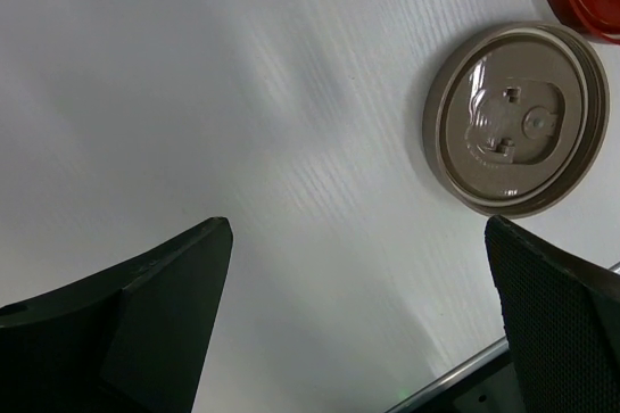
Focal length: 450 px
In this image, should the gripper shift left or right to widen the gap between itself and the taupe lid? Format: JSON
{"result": "left"}

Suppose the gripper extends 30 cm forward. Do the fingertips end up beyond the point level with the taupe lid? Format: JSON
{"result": true}

